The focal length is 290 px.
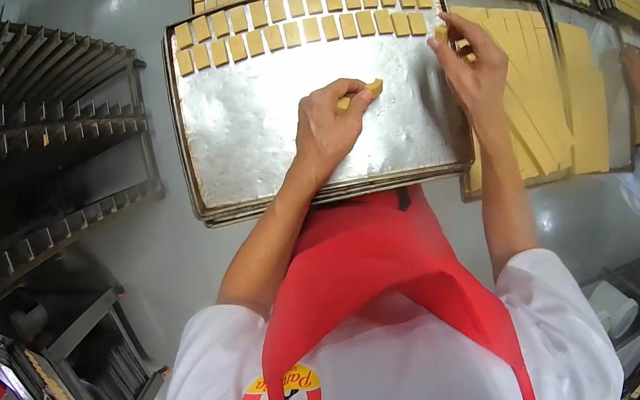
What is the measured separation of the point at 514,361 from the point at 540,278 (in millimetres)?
131

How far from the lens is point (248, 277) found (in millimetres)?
352

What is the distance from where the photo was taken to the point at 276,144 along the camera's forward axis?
1.438ft

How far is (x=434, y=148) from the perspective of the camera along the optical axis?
427 mm

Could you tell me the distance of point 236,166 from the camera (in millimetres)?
440

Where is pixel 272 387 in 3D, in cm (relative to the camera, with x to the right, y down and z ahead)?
(-3.9, 14.3, 18.9)

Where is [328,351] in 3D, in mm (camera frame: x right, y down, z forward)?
(5, 114, 200)

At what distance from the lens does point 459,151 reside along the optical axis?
0.426 m

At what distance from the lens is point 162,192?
1245mm

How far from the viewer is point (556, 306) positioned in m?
0.211

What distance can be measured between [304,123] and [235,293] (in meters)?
0.231

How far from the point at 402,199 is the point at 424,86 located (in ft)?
0.825

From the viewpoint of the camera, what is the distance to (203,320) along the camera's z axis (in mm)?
281

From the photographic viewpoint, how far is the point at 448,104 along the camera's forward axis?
0.412 m

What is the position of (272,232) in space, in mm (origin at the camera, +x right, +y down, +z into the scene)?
(-56, 38, 345)

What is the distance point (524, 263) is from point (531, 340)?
127 mm
